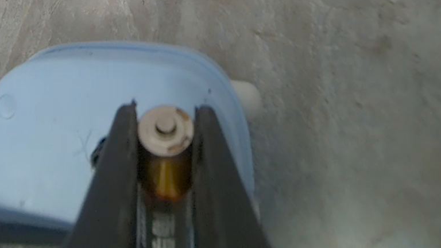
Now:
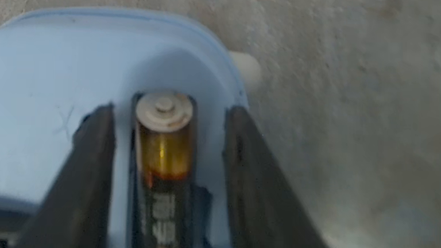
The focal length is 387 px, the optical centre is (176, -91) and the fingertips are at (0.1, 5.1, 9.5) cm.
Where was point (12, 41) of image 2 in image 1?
[38, 72]
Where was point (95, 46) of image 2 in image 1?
[111, 76]
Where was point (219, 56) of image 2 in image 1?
[221, 85]
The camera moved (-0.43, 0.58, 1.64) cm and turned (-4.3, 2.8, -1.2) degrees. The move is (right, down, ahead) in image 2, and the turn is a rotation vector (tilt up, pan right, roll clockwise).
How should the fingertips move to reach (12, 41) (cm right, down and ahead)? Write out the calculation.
Same point in image 1: (38, 72)
Lens distortion: small
Corrected for the turn = (38, 72) rotated by (4.3, -2.8, 1.2) degrees = (17, 38)
Disparity in x = 17 - 12 = 5 px, too small to triangulate
Depth ≈ 10.4 cm
Right of the camera ≈ -4.4 cm
Down from the camera ≈ 3.3 cm
From the fingertips = (right, down, depth) - fingertips = (-4.4, 3.3, 10.4) - (0.1, 5.1, 9.5) = (-4.5, -1.8, 0.9) cm
Would the fingertips close on that exact spot? no
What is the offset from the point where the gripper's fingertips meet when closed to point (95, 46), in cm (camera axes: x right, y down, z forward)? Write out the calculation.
Same point in image 1: (111, 76)
Lens distortion: small
Corrected for the turn = (111, 76) rotated by (4.3, -2.8, 1.2) degrees = (90, 42)
Disparity in x = 90 - 95 = -5 px, too small to triangulate
Depth ≈ 10.0 cm
Right of the camera ≈ -2.1 cm
Down from the camera ≈ 3.3 cm
From the fingertips = (right, down, depth) - fingertips = (-2.1, 3.3, 10.0) - (0.1, 5.1, 9.5) = (-2.2, -1.8, 0.5) cm
Would the fingertips close on that exact spot? maybe
